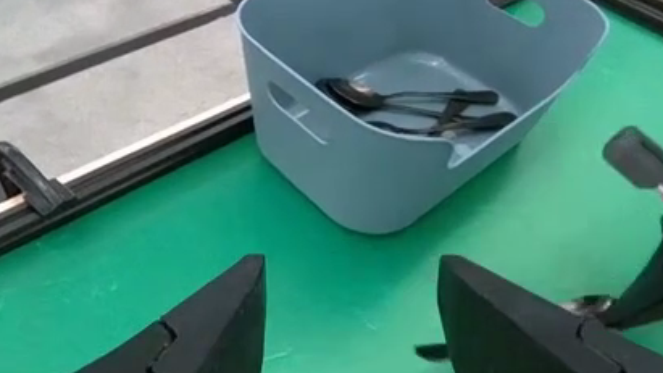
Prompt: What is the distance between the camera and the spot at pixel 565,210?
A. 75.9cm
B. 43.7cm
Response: B

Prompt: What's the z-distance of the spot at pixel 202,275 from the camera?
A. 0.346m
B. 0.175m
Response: A

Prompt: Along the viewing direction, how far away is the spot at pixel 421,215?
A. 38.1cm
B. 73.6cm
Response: A

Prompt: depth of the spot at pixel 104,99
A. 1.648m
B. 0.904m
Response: A

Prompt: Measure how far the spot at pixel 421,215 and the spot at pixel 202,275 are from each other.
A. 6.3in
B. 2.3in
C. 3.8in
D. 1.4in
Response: A

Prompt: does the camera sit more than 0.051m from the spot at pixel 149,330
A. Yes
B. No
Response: A

